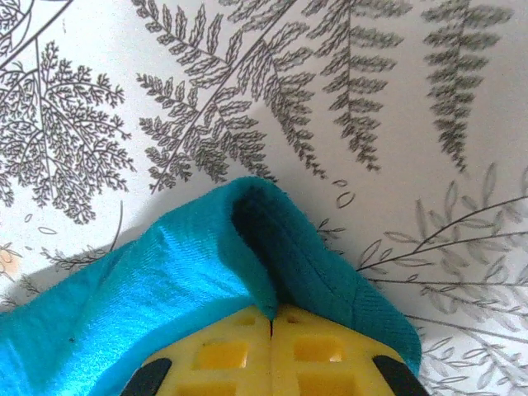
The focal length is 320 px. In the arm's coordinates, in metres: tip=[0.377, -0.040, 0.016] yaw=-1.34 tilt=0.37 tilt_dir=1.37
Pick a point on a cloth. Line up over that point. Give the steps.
Cloth: at (237, 247)
Spot straight below the gripper: (275, 311)
Offset right in the picture ≈ -0.005 m
Offset up in the picture ≈ 0.025 m
Picture right, in the arm's axes = (cos(yaw), sin(yaw)) = (cos(-1.34), sin(-1.34)) = (0.229, -0.973)
Picture up, in the arm's axes = (-sin(yaw), cos(yaw)) = (0.973, 0.229)
Move = offset right × picture right + offset up × picture up = -0.005 × (0.229, -0.973) + 0.025 × (0.973, 0.229) = (0.023, 0.011) m
Target = tip + move = (0.377, -0.040) + (0.023, 0.011) = (0.400, -0.029) m
Distance to move = √(0.023² + 0.011²) = 0.025 m
Lined up to begin with (within 0.02 m)? 0.025 ≥ 0.02, so no
